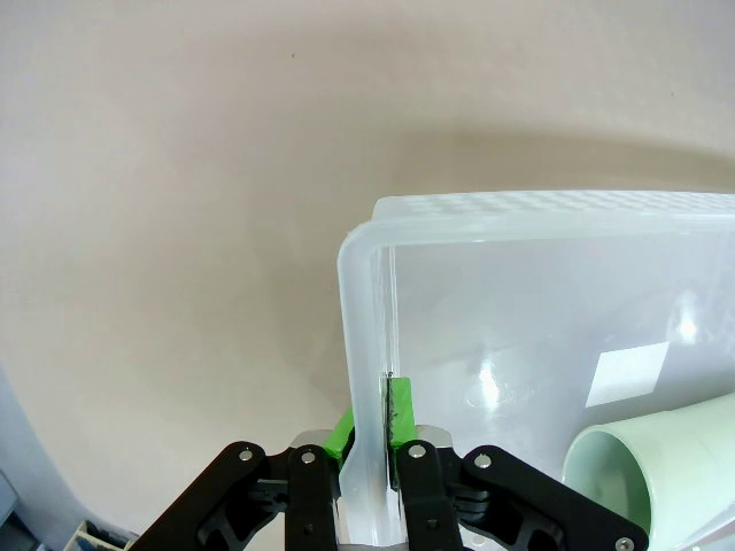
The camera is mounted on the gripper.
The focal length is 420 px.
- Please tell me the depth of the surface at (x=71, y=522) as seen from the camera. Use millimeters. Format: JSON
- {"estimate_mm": 411}
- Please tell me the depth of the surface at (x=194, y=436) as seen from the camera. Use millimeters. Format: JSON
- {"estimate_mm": 270}
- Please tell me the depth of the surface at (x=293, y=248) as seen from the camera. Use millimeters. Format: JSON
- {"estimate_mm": 203}
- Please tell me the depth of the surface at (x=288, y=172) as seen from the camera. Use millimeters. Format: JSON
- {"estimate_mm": 188}
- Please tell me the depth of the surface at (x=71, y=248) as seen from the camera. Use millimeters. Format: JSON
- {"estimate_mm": 222}
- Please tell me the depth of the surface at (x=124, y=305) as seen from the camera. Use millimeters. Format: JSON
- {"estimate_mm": 233}
